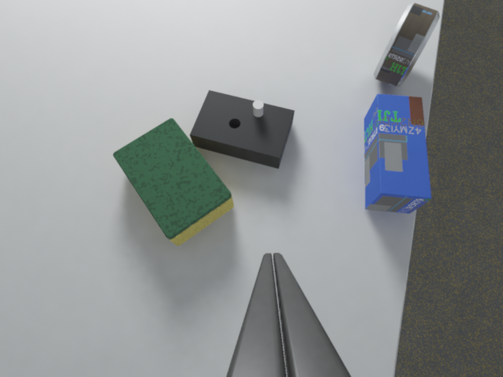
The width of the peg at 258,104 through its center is 1.1cm.
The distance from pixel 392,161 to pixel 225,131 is 17.4cm.
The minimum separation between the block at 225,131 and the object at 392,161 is 8.4cm.
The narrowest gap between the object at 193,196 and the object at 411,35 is 21.8cm.
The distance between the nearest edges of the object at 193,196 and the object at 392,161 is 14.0cm.
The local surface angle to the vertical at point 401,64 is 18 deg.
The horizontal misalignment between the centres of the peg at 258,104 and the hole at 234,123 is 3.0cm.
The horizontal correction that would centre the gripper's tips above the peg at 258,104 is 18.8cm.
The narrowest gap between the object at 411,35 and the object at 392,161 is 2.8cm.
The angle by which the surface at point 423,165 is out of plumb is 89 deg.
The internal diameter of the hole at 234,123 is 1.3cm.
